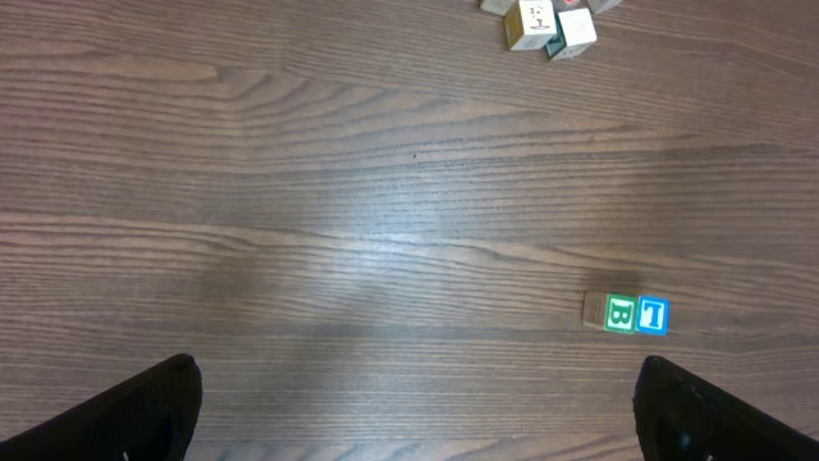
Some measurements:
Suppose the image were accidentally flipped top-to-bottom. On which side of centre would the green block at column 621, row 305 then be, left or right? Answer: right
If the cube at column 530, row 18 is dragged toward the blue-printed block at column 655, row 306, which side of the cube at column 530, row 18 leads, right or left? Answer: right
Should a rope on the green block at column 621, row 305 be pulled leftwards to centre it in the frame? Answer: yes
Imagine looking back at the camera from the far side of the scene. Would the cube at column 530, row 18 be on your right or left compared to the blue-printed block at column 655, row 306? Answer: right
